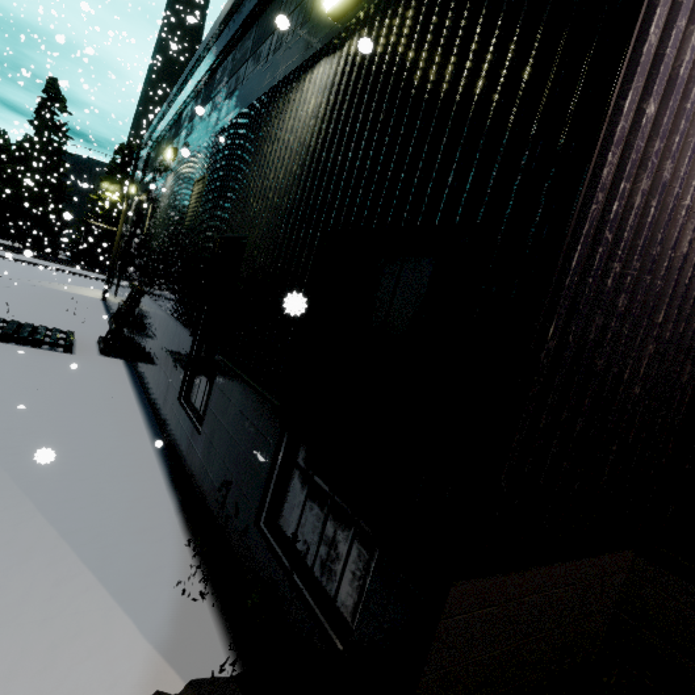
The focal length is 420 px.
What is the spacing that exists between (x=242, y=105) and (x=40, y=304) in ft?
44.4

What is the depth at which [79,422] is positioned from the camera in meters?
6.46

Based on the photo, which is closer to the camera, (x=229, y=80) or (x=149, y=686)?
(x=149, y=686)

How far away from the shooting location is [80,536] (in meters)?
3.89

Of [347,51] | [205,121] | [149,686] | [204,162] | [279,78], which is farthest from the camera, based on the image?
[205,121]

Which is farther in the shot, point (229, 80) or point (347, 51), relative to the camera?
point (229, 80)

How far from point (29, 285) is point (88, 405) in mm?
16635

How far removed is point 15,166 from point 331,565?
216 ft

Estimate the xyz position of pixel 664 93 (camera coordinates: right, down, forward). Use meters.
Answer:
(1.44, -1.14, 1.89)

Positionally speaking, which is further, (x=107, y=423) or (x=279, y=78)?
(x=107, y=423)

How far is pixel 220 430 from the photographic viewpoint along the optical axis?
4.69m

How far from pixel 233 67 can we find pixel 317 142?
19.7 ft

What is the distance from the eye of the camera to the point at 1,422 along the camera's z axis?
227 inches

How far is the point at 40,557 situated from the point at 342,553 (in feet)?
8.68

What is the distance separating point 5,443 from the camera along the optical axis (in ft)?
17.2

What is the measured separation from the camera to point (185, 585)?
362cm

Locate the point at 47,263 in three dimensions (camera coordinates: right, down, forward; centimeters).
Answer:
(-2596, -720, 3808)

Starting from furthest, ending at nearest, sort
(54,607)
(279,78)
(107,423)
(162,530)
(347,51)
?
(107,423)
(279,78)
(162,530)
(347,51)
(54,607)

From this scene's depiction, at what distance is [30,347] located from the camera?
32.3 ft

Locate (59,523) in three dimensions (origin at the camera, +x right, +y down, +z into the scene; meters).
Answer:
(-2.69, 1.66, 3.99)

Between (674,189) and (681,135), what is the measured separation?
25 cm

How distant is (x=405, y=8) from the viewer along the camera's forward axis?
10.6ft

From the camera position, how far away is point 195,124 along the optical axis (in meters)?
10.9
